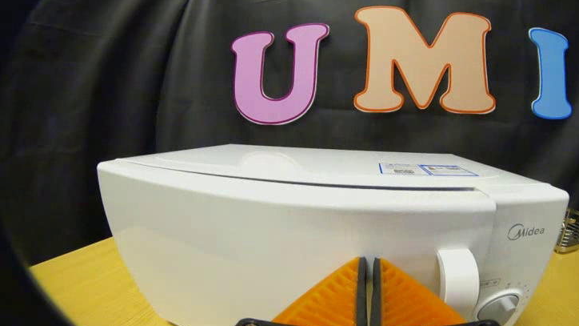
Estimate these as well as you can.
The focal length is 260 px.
- depth from camera for the boxy white microwave oven at (330, 233)
I need it in cm.
- 13.8 centimetres.
- depth from camera for pixel (205, 283)
I need it in cm.
- 18.1 centimetres.
- depth from camera for pixel (429, 6)
I need it in cm.
- 45.8 centimetres.
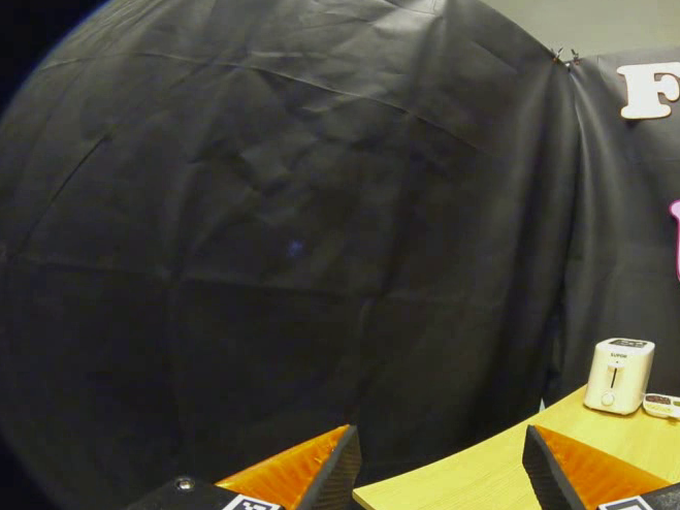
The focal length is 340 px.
- depth from camera for pixel (492, 342)
I need it in cm.
- 60.0 centimetres.
- depth from camera for the toaster at (619, 376)
I need it in cm.
- 42.8 centimetres.
- depth from camera for pixel (277, 241)
I need it in cm.
- 44.5 centimetres.
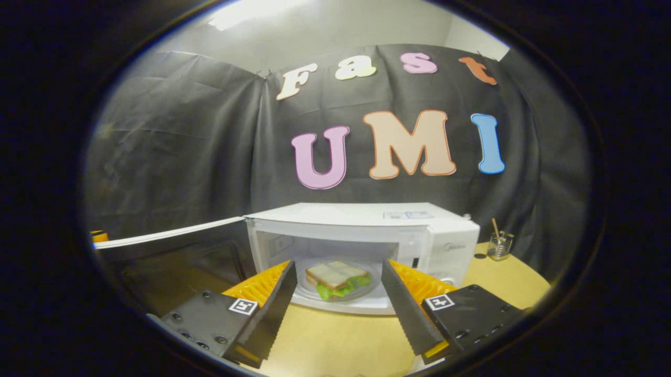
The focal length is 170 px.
- depth from camera for the sandwich at (335, 275)
I need it in cm.
- 32.4 centimetres.
- depth from camera for the microwave oven at (361, 235)
I need it in cm.
- 22.6 centimetres.
- depth from camera for pixel (278, 108)
I need it in cm.
- 81.7 centimetres.
